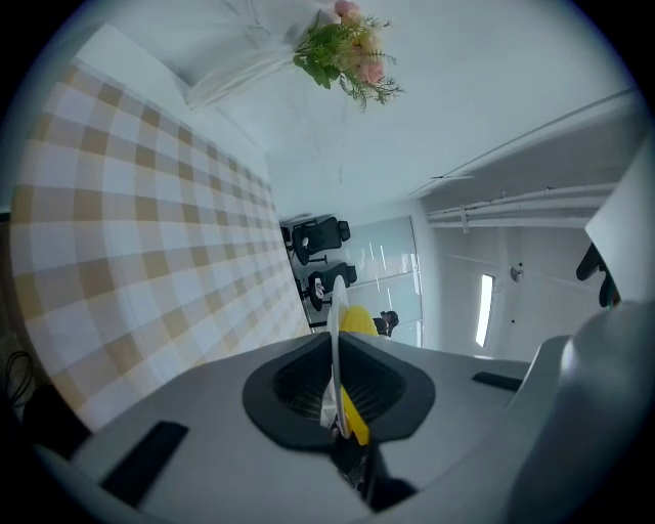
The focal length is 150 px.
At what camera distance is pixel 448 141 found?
2.060 feet

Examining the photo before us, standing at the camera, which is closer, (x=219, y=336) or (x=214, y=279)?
(x=219, y=336)

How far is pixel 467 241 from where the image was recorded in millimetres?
2254

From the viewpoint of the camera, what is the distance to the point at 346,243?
2.639m

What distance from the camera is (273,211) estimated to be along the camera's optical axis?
1.705ft

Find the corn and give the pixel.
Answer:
[357, 322]

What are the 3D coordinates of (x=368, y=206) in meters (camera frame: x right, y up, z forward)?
(0.594, 0.836, 2.367)

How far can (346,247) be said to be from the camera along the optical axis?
104.23 inches

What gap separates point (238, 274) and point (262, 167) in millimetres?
417

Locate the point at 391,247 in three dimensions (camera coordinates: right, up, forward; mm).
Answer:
(1063, 195, 2642)

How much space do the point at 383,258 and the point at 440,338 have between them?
234.4cm

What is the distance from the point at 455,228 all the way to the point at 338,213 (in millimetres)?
2239

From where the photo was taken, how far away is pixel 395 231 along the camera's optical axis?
102.52 inches

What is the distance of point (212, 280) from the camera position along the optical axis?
0.669 feet

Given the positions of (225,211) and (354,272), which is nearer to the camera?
(225,211)

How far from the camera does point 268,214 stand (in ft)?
1.550

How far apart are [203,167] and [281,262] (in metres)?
0.357

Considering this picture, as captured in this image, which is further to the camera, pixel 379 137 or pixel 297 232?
pixel 297 232
